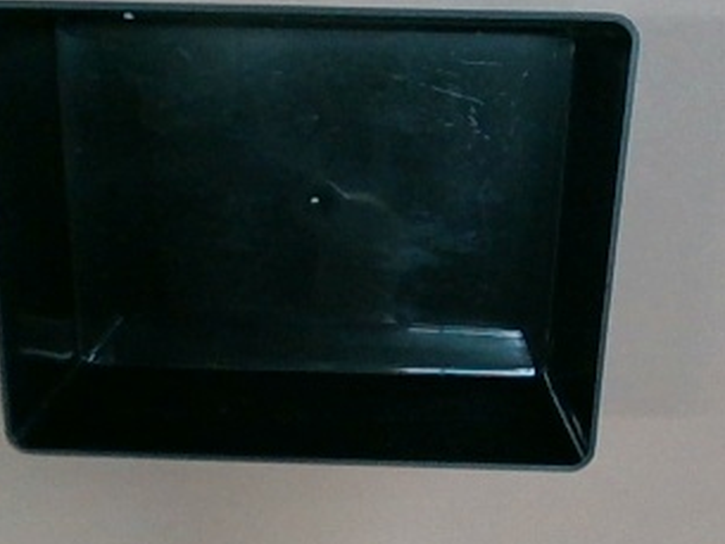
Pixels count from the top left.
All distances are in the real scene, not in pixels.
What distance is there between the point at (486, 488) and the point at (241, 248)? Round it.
Around 9 inches.

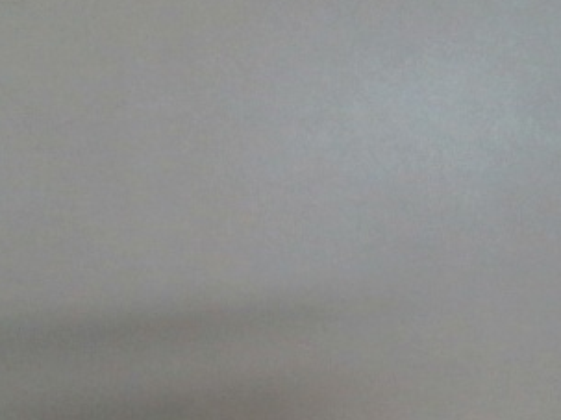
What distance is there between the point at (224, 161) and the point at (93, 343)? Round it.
Around 8 inches.

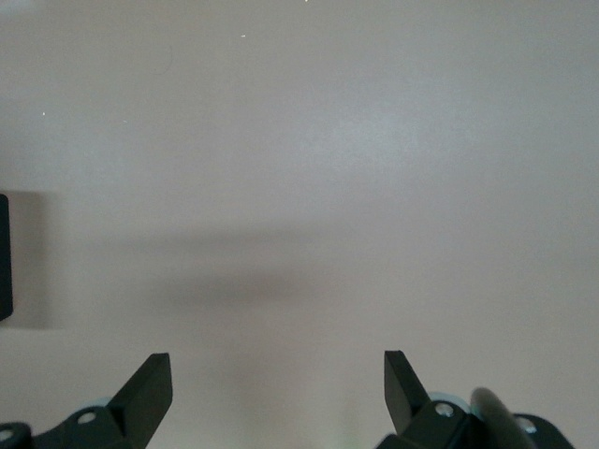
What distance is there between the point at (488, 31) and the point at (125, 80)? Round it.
Around 23 inches.

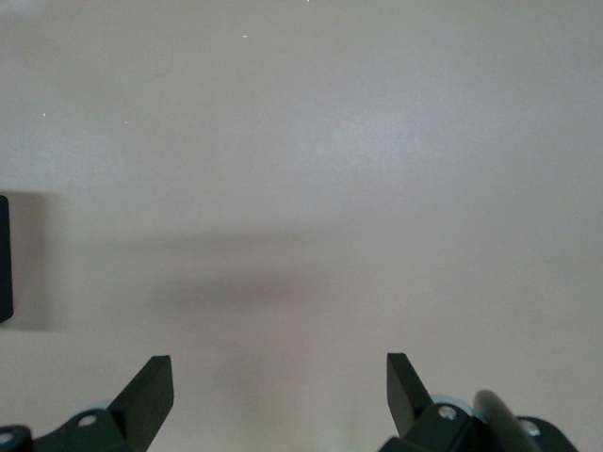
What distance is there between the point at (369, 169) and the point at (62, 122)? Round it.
Around 21 inches.

